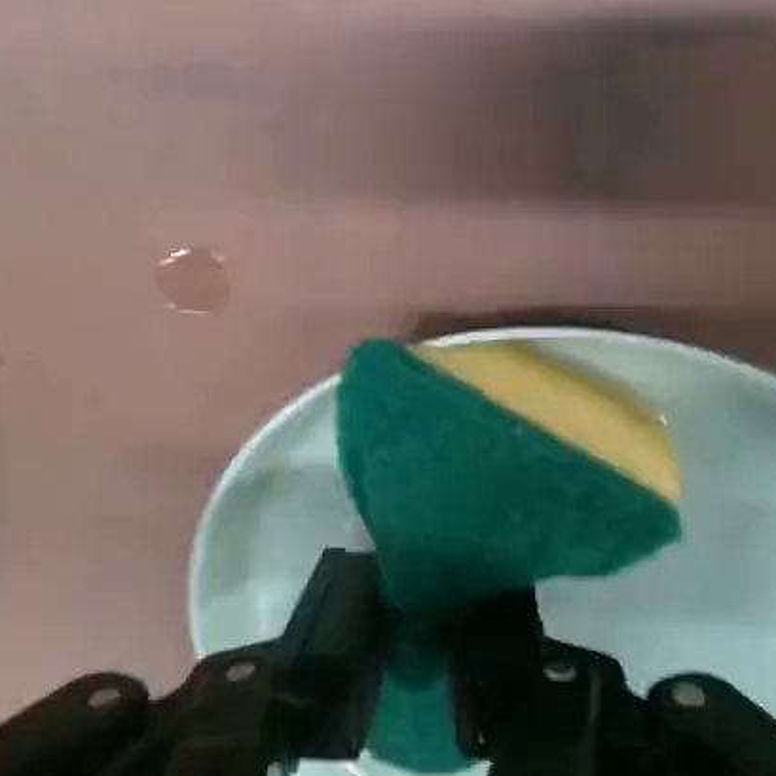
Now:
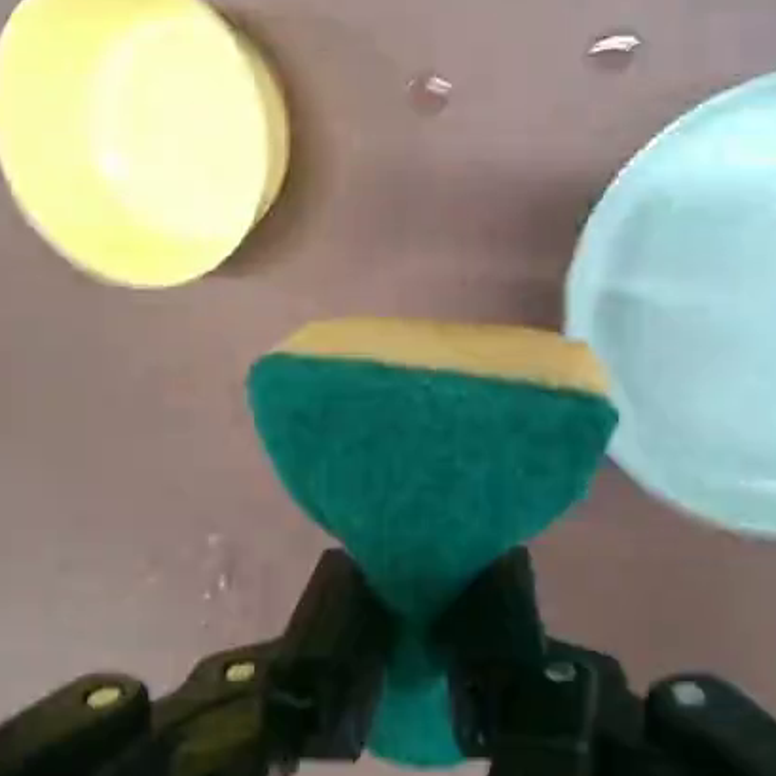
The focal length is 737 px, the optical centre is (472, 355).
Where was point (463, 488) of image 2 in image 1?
moved
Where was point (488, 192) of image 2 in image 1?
[92, 477]
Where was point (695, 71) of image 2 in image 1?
[323, 303]
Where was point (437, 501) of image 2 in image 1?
moved
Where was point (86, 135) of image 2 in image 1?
out of view
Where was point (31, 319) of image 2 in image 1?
out of view
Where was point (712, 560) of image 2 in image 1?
out of view
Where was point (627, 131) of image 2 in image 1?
[249, 395]
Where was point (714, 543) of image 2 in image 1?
out of view
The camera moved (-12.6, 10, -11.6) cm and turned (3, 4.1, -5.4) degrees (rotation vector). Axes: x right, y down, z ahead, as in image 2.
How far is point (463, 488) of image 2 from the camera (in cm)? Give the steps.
Same point in image 1: it moved, so can't triangulate
Depth by eye ≈ 12.6 cm
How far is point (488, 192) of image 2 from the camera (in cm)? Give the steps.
Same point in image 1: (92, 477)
Lens distortion: small
With the camera's turn undone = (92, 477) rotated by (-3, -4.1, 5.4) degrees = (6, 482)
Disparity in x = 6 - 488 = -482 px
Pixels from centre = 6 - 472 = -466 px
Depth = (focal length × move right - pixels from centre × move ahead) / disparity = (737 × (-12.6) - (-466) × (-11.6)) / (-482) = (-9286.2 - 5405.6) / (-482) = -14691.8 / (-482) = 30.5 cm
